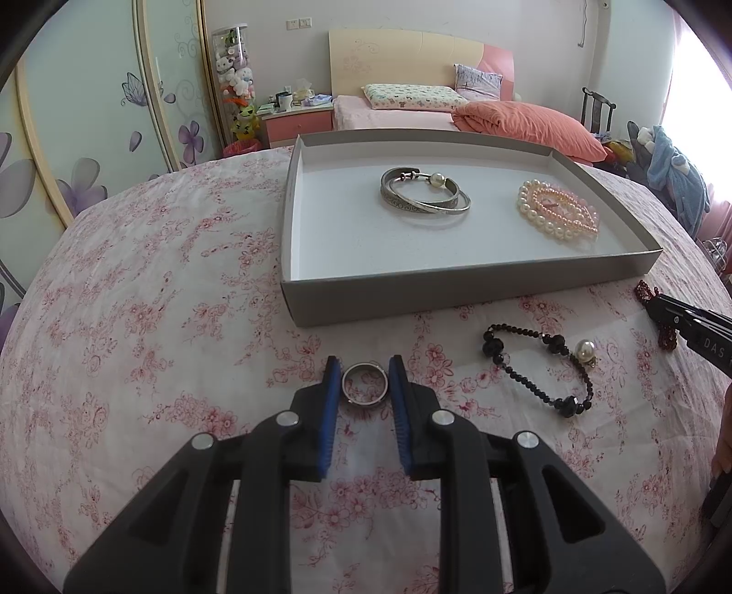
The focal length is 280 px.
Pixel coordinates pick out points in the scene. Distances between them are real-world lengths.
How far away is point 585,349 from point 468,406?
0.265 ft

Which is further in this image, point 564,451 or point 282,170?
point 282,170

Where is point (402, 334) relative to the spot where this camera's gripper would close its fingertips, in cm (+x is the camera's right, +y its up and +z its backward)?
(1.9, 1.7, -1.1)

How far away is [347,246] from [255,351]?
89 mm

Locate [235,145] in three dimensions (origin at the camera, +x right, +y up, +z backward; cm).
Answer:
(-88.2, 104.8, -156.9)

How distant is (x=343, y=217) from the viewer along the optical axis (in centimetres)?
20.2

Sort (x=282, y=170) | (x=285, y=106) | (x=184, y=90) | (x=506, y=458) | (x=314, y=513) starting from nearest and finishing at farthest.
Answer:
(x=506, y=458) < (x=314, y=513) < (x=282, y=170) < (x=184, y=90) < (x=285, y=106)

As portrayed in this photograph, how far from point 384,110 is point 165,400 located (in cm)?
173.7

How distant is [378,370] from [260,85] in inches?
87.51

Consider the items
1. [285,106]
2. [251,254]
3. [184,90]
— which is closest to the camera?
[251,254]

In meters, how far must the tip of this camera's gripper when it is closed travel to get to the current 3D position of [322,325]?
0.032

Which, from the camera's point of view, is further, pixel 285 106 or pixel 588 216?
pixel 285 106

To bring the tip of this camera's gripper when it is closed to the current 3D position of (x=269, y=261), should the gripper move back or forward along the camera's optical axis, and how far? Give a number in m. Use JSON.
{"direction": "forward", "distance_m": 0.045}

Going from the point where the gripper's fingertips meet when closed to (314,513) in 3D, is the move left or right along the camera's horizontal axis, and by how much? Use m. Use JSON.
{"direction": "left", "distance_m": 0.020}

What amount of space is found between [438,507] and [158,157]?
5.124 feet

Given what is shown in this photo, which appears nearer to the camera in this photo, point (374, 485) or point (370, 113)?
point (374, 485)

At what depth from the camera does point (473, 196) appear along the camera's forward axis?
0.226 metres

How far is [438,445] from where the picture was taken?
0.069 m

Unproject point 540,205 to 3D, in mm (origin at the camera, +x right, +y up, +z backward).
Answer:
(155, 82, -203)

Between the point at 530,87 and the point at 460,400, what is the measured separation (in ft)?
9.474

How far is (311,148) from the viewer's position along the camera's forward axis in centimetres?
25.2

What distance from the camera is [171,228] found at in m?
0.208

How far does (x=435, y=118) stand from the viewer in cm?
132.3

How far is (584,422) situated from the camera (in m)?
0.103

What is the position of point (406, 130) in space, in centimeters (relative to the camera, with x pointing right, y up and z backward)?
(4.3, 17.6, -25.6)

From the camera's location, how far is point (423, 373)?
0.418 feet

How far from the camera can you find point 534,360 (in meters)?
0.129
